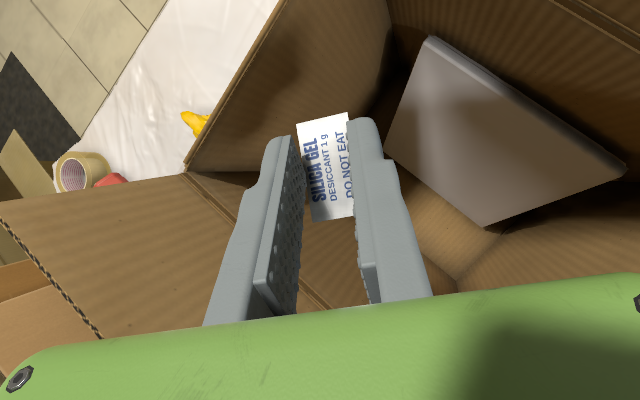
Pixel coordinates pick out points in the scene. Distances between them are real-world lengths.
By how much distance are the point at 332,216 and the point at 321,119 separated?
42 mm

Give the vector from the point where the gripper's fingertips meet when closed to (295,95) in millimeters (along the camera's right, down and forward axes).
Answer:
(-25, -66, 150)

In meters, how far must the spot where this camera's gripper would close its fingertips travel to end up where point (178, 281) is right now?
0.10

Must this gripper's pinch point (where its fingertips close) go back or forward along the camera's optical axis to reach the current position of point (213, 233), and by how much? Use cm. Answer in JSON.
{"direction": "forward", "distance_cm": 6.1}

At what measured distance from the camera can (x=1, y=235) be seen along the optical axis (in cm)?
118.2

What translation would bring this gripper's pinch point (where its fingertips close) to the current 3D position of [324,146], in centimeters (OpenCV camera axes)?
(0.0, 0.7, -0.7)

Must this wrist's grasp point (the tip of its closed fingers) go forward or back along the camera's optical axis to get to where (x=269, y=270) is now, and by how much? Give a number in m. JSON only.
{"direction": "back", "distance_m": 0.066}

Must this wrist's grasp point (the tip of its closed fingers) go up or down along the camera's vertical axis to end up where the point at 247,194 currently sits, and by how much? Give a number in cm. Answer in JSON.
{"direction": "down", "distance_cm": 2.8}

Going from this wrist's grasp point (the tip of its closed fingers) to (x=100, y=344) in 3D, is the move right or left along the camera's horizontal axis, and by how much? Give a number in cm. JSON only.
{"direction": "left", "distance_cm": 4.1}

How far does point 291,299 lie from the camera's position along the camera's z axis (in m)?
0.09

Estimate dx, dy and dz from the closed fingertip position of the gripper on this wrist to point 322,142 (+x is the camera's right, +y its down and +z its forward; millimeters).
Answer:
(-1, 5, -7)

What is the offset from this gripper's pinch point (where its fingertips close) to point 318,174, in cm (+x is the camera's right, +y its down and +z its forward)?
(-0.3, 1.9, -0.7)

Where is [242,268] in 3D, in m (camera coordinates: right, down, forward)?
(-0.019, 0.016, 0.077)

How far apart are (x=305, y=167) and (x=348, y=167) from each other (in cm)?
1.9

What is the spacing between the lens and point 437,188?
0.48 meters

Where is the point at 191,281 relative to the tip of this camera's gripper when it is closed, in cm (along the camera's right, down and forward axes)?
(-6.9, 7.2, 2.4)

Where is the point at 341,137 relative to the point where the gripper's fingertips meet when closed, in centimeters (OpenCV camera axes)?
(0.7, 0.3, -0.8)

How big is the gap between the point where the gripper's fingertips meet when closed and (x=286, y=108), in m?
0.17

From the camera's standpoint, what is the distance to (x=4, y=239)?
1180 mm

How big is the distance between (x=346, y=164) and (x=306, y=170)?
1.8 centimetres
